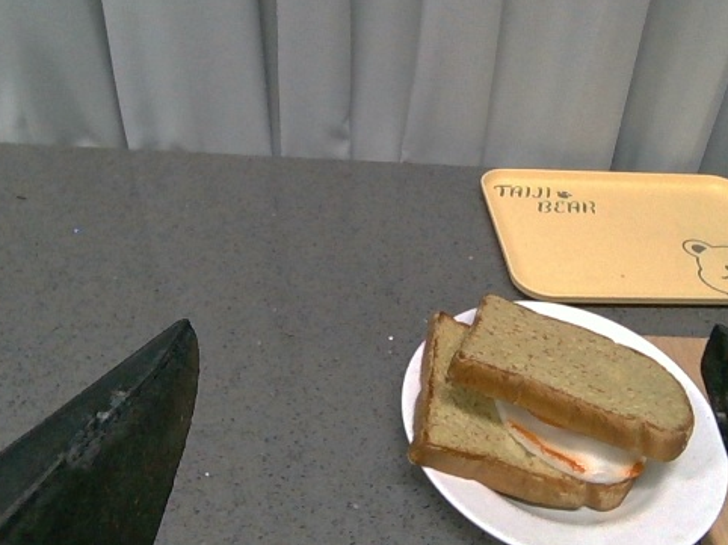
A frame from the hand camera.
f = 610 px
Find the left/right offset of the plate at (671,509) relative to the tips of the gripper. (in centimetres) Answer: Right by 15.1 centimeters.
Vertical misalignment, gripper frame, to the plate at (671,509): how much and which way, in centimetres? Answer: Down by 24.2 centimeters.
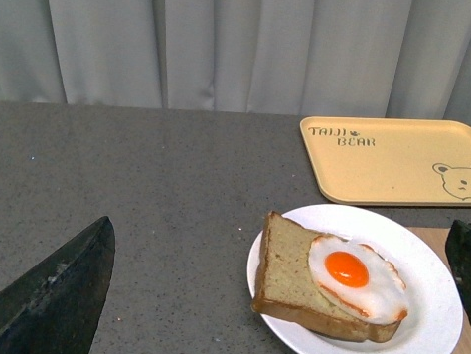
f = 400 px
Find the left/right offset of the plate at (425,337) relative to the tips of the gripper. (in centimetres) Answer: Right by 15.3 centimeters.
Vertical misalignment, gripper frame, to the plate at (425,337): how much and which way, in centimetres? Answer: Down by 24.3 centimeters.
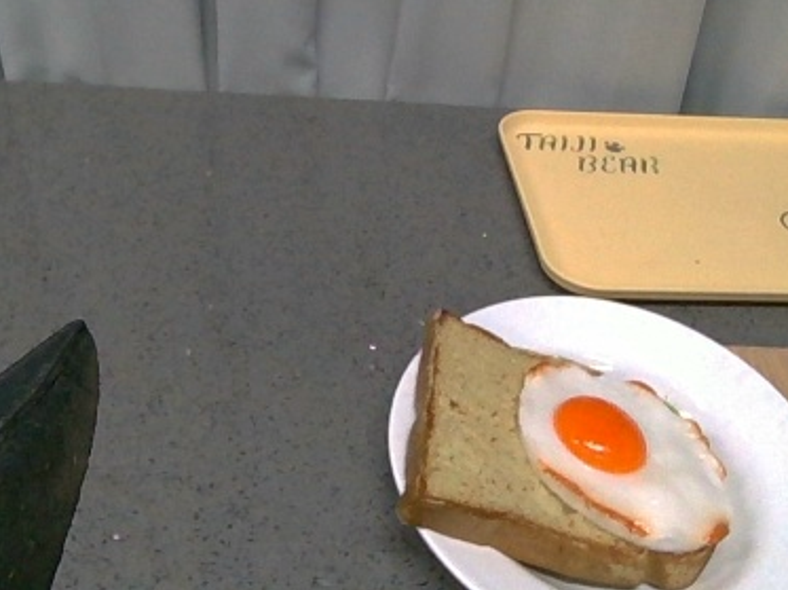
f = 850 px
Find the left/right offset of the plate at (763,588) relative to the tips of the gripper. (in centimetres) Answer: Right by 15.3 centimeters.
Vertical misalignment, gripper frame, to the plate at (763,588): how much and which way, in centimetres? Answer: Down by 24.3 centimeters.
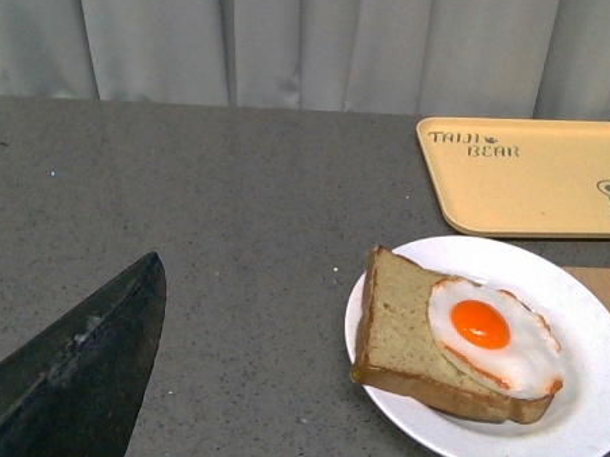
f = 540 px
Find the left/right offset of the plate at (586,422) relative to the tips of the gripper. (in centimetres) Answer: Right by 15.0 centimeters.
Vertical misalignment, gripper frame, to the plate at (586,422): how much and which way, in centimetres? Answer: Down by 24.4 centimeters.
